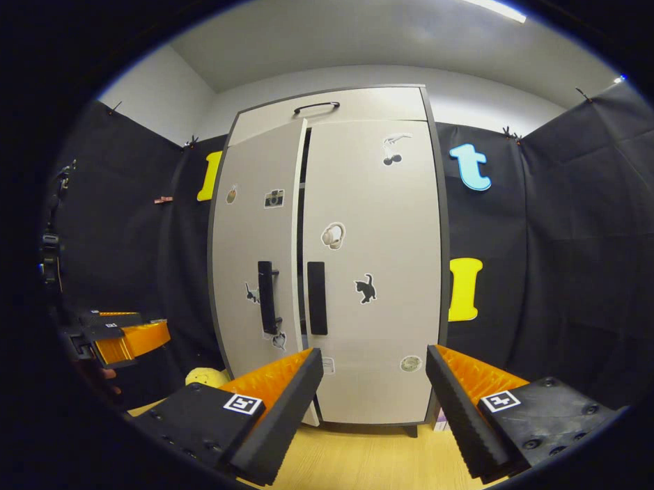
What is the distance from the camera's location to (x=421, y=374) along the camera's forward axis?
1.136 ft

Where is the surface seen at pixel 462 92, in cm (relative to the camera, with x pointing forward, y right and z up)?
(91.7, 79.9, 116.6)

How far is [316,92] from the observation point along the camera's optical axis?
0.472 metres

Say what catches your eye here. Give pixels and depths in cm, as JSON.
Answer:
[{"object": "cabinet", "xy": [341, 106], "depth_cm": 44.4}]

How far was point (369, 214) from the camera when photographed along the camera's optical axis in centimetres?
39.5

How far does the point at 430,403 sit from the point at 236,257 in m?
0.559

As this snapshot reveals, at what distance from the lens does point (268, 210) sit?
1.367 ft

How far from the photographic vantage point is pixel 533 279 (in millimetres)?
691

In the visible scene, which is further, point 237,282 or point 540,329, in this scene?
point 540,329

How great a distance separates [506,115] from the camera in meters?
0.830

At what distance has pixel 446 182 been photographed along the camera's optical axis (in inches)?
34.46

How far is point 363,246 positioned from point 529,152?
1165 millimetres

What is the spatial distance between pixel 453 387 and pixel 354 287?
1.035 feet

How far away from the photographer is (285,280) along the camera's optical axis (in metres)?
0.385

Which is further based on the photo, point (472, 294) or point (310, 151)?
point (472, 294)

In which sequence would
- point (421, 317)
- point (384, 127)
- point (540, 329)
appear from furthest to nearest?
point (540, 329) > point (384, 127) > point (421, 317)

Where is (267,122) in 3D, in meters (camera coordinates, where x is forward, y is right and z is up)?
(0.485, -0.172, 0.357)

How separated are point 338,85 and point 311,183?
120.1 centimetres
